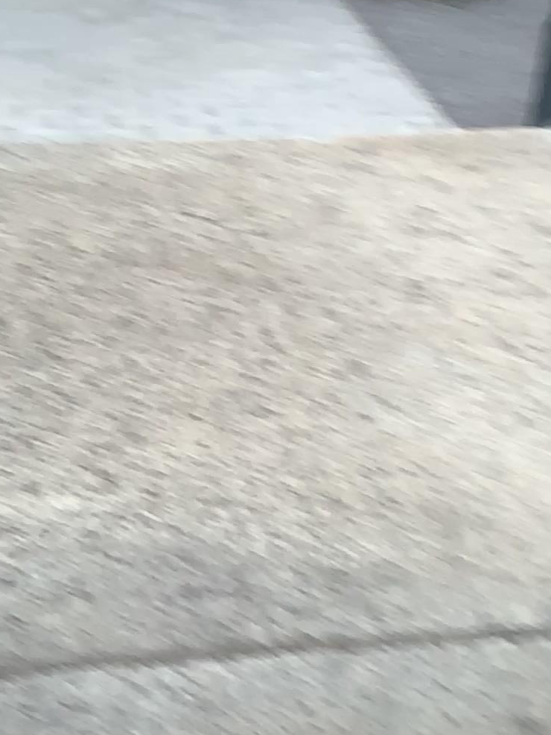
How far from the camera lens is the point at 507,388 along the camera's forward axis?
2.70m

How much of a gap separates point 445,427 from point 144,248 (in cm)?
112

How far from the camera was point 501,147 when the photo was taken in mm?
4002

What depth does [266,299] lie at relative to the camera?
3037 millimetres

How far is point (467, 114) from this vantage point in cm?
441

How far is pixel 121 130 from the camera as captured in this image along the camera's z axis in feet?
13.1

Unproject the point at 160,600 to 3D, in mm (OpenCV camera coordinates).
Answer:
(-199, 405, 2055)

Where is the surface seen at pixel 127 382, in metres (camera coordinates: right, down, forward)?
(-0.33, 0.03, 2.66)

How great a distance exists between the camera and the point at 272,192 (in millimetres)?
3639

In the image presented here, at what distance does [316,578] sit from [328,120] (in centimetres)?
235

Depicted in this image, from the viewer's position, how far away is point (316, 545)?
220 centimetres

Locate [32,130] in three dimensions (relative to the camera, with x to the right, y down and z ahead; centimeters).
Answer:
(-82, -80, 396)

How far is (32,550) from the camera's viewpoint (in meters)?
2.15

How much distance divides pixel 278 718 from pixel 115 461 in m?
0.73

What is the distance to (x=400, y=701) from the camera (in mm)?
1888
